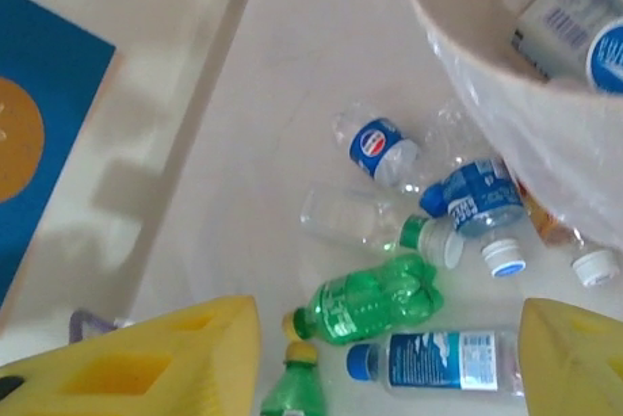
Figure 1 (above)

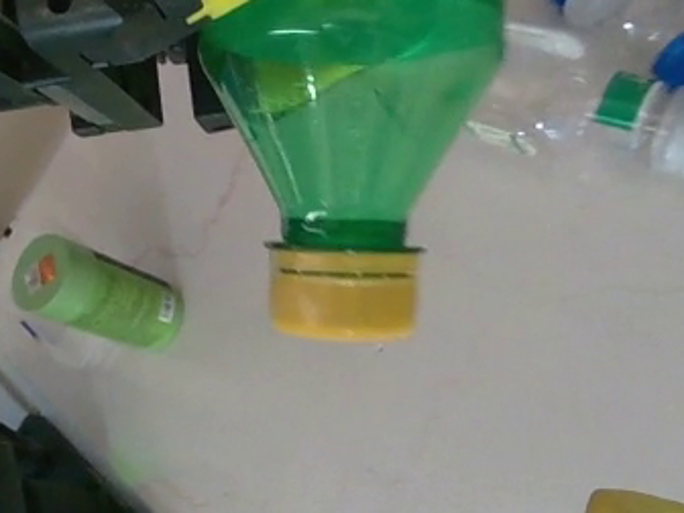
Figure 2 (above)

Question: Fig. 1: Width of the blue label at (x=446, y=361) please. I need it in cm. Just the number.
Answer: 3.9

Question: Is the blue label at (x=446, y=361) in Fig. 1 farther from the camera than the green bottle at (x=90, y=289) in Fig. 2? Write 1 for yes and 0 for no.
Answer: 0

